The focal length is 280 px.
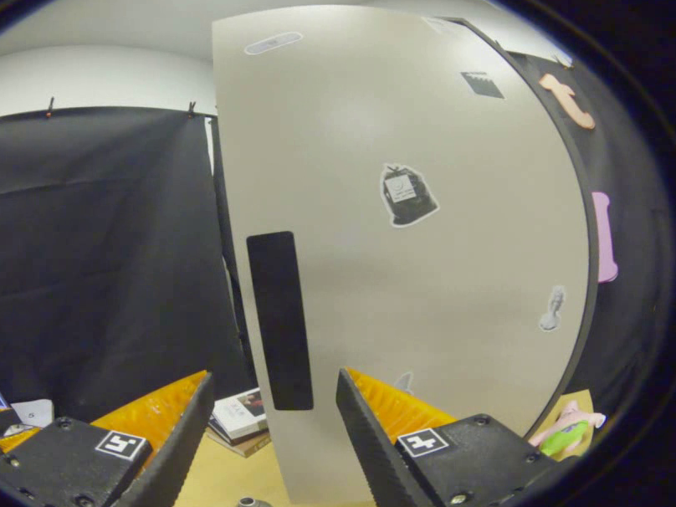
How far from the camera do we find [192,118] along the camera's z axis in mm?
705

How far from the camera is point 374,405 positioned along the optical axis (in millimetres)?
104

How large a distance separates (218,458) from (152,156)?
93.6cm

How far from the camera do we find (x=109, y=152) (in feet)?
1.917

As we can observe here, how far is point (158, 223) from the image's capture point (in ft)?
1.988

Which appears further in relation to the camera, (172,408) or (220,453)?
(220,453)

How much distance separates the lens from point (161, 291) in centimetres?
60.1

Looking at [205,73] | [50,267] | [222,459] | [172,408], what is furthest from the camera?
[205,73]

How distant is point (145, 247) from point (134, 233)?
6.7 cm

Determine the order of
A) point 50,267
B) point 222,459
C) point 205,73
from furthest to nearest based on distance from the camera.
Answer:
point 205,73
point 50,267
point 222,459

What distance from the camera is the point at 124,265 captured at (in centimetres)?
57.1

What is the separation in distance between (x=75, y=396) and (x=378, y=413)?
1.146 meters

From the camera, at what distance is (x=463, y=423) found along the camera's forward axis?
0.074 meters

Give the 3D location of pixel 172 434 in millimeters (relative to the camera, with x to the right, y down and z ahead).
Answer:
(-56, 77, 63)

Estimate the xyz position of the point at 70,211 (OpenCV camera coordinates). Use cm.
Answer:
(-85.9, -19.1, 54.3)

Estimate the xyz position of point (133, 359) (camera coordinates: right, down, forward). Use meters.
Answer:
(-0.569, 0.348, 0.544)

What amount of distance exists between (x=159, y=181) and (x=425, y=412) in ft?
2.647

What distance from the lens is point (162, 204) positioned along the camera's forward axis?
617mm

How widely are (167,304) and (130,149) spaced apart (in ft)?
1.922

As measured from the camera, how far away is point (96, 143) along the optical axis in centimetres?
57.4

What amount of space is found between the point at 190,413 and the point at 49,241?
0.998 m

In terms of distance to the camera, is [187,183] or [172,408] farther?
[187,183]

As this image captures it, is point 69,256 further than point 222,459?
Yes
